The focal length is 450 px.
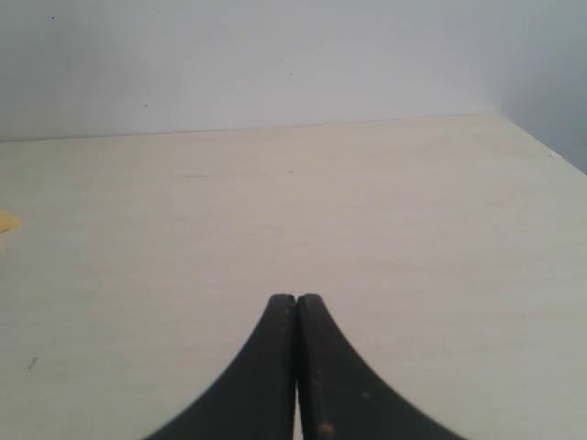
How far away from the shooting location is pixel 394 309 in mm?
359

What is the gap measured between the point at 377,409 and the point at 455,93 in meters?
0.665

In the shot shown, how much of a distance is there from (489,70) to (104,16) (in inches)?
20.48

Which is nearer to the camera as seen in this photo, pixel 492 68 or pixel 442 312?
pixel 442 312

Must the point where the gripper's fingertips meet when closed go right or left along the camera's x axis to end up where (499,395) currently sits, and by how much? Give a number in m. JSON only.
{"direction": "right", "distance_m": 0.132}

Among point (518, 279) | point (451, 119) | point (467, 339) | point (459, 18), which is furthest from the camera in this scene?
point (451, 119)

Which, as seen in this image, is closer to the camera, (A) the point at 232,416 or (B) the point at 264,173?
(A) the point at 232,416

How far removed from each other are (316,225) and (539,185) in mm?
264

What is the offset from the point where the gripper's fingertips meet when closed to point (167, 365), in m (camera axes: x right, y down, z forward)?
(-0.089, 0.081, 0.200)

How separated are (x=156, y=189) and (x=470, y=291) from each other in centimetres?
35.0

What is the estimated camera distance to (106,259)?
1.366ft

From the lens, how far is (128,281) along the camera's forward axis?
1.285 ft

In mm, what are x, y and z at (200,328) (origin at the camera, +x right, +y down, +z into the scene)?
(-70, 97, 347)

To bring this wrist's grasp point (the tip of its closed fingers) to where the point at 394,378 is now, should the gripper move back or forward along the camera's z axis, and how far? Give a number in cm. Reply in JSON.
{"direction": "forward", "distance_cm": 18.7}

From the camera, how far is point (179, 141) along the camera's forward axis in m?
0.633

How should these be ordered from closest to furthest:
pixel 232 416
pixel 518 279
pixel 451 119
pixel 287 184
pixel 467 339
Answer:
pixel 232 416
pixel 467 339
pixel 518 279
pixel 287 184
pixel 451 119

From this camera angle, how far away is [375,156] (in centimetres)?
58.8

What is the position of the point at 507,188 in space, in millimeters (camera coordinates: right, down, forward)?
(243, -16, 512)

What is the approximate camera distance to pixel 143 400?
298mm

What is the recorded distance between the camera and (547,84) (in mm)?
666

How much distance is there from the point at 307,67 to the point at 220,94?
0.127 m

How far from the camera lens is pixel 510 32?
61.6 centimetres

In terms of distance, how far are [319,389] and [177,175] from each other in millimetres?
502

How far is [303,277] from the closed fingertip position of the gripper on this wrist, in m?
0.275

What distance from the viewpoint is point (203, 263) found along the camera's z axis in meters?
0.412

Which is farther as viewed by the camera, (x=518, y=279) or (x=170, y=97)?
(x=170, y=97)

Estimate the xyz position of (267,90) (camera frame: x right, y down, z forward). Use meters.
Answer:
(-0.034, -0.158, 0.636)
